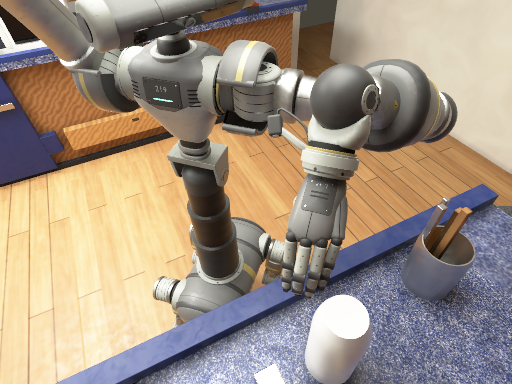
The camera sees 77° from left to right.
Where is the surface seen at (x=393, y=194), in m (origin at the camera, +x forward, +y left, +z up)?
(2.382, -1.011, -0.018)

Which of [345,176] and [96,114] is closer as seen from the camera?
[345,176]

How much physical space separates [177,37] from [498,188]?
2.623 meters

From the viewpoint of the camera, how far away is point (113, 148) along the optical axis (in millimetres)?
2785

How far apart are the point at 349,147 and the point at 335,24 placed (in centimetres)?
393.7

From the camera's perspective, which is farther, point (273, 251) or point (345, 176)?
point (273, 251)

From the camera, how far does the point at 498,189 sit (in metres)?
2.386

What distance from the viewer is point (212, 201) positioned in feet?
3.272

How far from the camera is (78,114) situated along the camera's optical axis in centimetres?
249.4

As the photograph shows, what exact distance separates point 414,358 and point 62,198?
2.528 meters

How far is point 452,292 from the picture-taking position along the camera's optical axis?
840 mm

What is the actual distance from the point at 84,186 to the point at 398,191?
2.405 meters

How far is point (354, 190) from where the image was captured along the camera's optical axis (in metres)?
2.422

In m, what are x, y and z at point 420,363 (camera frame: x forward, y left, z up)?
(0.726, -0.369, -0.384)

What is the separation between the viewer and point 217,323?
2.498 feet

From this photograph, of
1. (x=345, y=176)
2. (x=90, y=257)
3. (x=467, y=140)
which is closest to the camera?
(x=345, y=176)

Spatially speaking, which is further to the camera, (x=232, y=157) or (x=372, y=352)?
(x=232, y=157)

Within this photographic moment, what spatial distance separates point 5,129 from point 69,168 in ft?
1.729

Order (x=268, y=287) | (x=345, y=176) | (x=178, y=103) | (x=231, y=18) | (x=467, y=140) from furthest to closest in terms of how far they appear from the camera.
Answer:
(x=467, y=140)
(x=231, y=18)
(x=268, y=287)
(x=178, y=103)
(x=345, y=176)

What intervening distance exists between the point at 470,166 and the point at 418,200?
25.08 inches

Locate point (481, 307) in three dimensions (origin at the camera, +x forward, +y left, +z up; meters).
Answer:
(0.810, -0.564, -0.289)

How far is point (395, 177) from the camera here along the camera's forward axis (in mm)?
2506

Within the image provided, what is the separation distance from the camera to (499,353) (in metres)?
0.735
